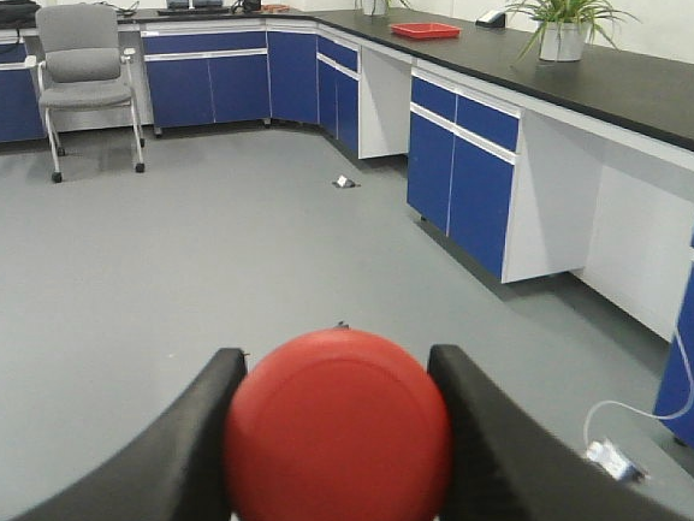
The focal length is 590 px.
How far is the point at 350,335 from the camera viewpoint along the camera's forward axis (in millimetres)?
103

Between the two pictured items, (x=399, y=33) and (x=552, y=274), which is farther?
(x=399, y=33)

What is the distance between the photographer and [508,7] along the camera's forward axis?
110.92 inches

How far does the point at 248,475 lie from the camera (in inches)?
3.74

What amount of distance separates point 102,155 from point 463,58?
239.1cm

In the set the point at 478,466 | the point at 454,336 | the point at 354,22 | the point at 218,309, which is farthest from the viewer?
the point at 354,22

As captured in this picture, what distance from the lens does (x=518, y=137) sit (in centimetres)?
181.5

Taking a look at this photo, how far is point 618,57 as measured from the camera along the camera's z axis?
2061 mm

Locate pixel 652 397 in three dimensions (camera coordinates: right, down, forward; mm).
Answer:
(832, 373, 1660)

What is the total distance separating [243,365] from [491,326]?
191.0cm

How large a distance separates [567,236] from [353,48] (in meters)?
1.640

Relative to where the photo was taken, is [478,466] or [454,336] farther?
[454,336]

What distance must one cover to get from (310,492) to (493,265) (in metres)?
2.063

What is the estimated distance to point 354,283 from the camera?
2196mm

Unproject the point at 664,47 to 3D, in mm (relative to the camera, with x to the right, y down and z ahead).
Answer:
(1095, -736, 2056)

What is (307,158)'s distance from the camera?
11.543 ft

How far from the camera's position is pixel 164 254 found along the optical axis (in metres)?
2.410

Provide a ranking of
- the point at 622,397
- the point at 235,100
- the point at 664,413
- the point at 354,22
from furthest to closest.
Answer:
1. the point at 235,100
2. the point at 354,22
3. the point at 622,397
4. the point at 664,413

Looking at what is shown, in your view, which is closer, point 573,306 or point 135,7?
point 573,306

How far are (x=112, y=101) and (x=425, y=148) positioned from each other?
1.802 meters

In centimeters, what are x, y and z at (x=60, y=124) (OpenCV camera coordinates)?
(-189.8, -90.4, 391.9)

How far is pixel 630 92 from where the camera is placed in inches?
62.88

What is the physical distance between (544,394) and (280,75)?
9.645ft
